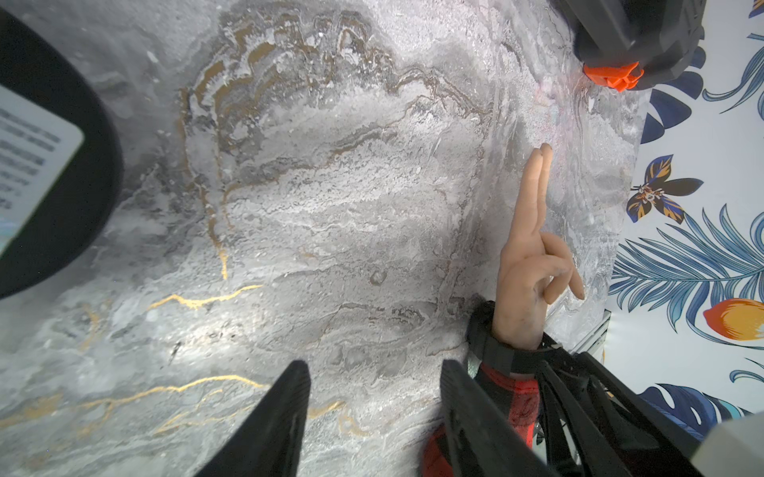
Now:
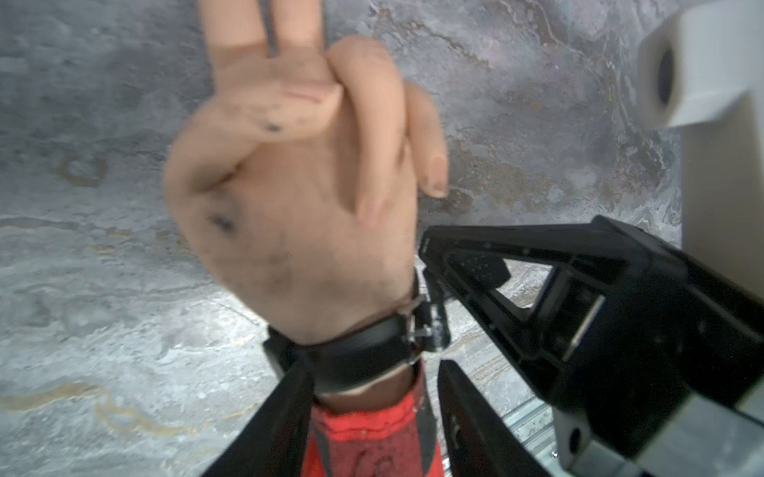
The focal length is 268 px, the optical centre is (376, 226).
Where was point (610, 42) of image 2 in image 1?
[563, 206]
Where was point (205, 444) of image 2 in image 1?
[372, 442]
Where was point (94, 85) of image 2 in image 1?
[394, 236]
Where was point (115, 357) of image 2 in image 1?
[356, 383]
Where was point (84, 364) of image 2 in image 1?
[344, 388]
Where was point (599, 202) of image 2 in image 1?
hidden
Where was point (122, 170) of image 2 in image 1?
[391, 277]
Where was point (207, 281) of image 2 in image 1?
[402, 336]
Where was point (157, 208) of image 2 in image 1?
[396, 296]
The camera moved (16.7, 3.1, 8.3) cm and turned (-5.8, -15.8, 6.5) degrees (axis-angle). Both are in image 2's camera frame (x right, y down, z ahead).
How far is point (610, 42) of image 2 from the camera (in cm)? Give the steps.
Same point in image 1: (563, 206)
Lens distortion: small, but non-square pixels can throw off triangulation
Depth ≈ 18.9 cm
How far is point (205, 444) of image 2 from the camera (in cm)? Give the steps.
Same point in image 1: (372, 442)
Lens distortion: small, but non-square pixels can throw off triangulation
Depth ≈ 14.1 cm
